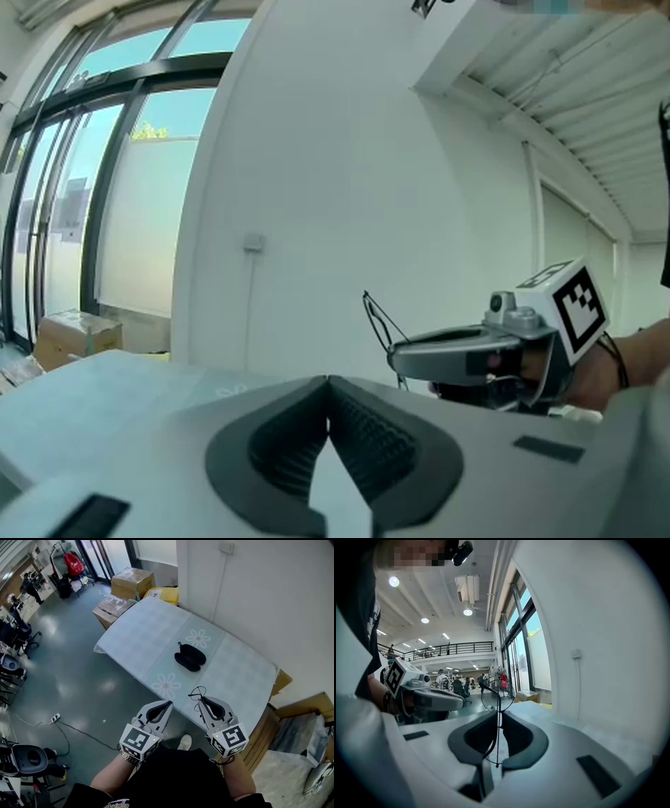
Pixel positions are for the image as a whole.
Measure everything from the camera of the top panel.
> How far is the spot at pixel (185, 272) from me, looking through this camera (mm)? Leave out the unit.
868
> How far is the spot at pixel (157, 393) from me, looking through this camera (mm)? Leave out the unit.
422
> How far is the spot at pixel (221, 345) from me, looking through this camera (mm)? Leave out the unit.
904
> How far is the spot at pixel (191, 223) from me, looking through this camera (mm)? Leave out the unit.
878
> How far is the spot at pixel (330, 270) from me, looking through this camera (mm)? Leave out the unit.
1002
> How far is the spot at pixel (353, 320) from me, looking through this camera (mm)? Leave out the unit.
1017
